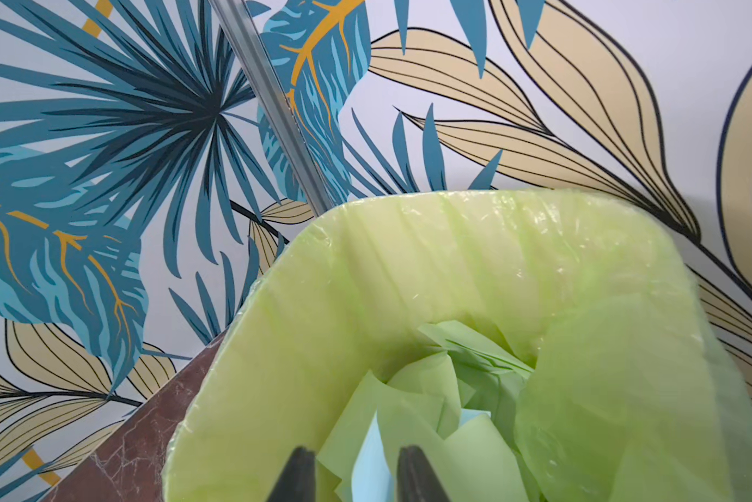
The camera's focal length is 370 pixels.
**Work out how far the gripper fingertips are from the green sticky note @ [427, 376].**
22.1 centimeters

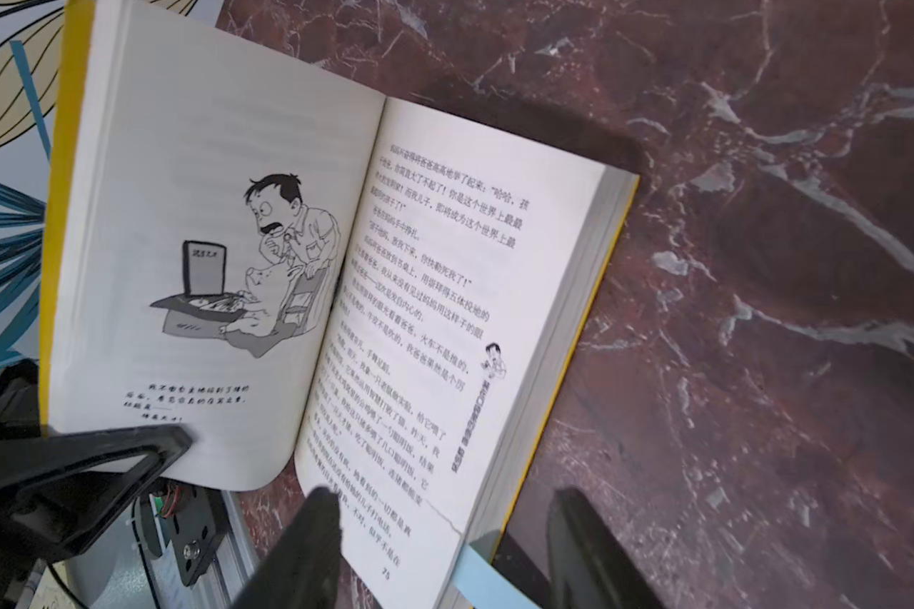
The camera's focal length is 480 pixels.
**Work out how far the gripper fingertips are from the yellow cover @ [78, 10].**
17.8 centimeters

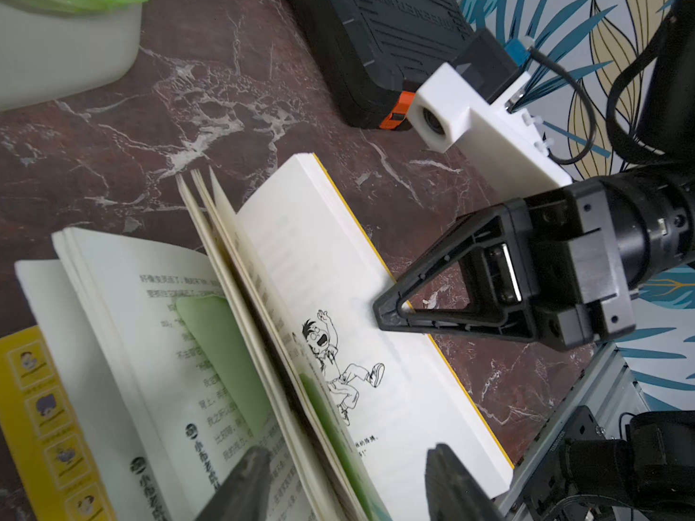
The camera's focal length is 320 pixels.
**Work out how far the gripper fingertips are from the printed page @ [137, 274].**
10.6 centimeters

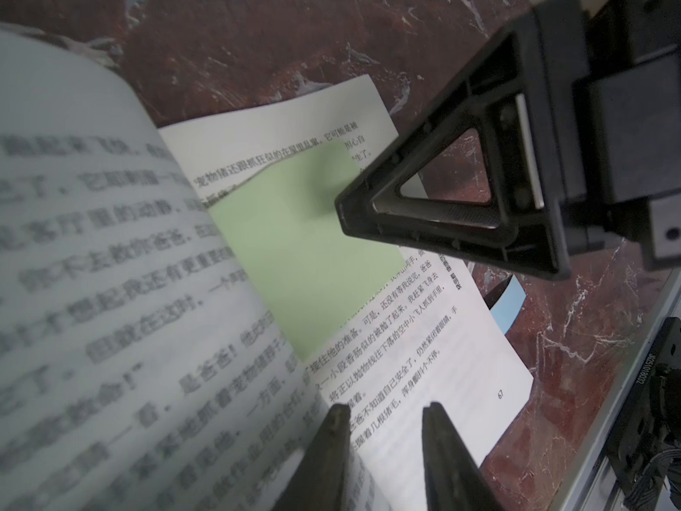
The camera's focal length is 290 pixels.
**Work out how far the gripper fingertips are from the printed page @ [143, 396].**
6.5 centimeters

